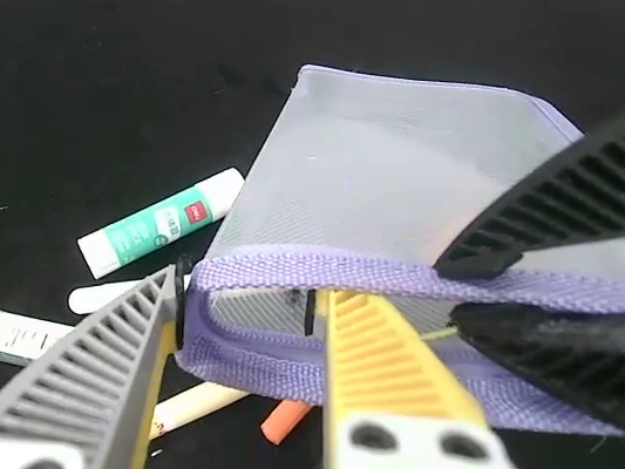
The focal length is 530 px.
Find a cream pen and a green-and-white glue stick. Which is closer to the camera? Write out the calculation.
Cream pen: pixel (199, 401), depth ≈ 21.5 cm
Green-and-white glue stick: pixel (161, 224), depth ≈ 26.2 cm
Depths: 21.5 < 26.2
Answer: cream pen
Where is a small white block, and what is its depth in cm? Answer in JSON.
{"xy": [22, 337], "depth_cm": 22.9}
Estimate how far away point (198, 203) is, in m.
0.27
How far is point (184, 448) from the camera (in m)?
0.21
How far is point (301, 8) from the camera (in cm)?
39.0
